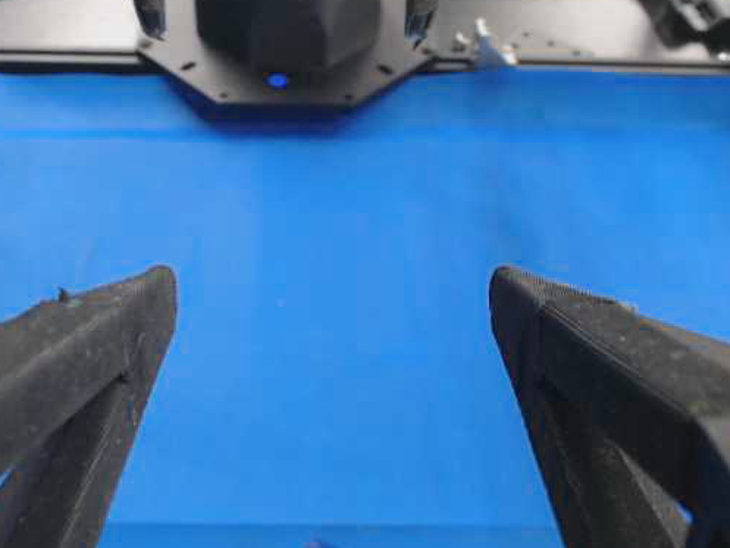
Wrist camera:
Is the surface at (x=451, y=301) further back in the scene than the surface at (x=696, y=409)? Return a boolean.
True
How far is the black frame rail at pixel (x=11, y=18) from where the picture was taken?
0.661 m.
quick q: the surface at (x=18, y=259) under 0.7 m from the cam? Return a boolean.
True
Please report the distance between the lens and the surface at (x=501, y=529).
0.412 m.
